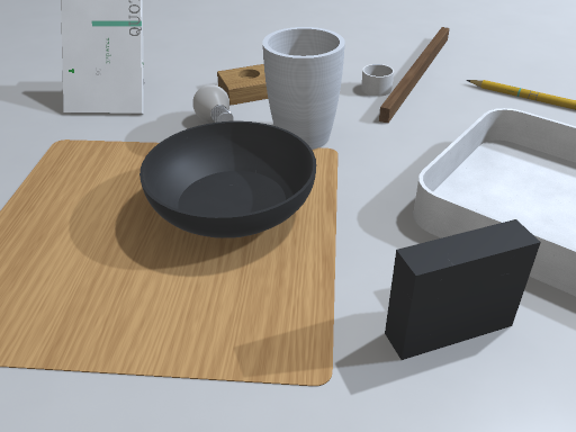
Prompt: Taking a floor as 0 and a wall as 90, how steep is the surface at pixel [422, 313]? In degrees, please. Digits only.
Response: 90

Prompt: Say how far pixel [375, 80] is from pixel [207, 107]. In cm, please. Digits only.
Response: 18

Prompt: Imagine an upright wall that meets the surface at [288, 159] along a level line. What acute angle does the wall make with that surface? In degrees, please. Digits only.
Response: 33

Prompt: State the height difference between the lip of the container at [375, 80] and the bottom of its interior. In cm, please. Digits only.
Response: 2

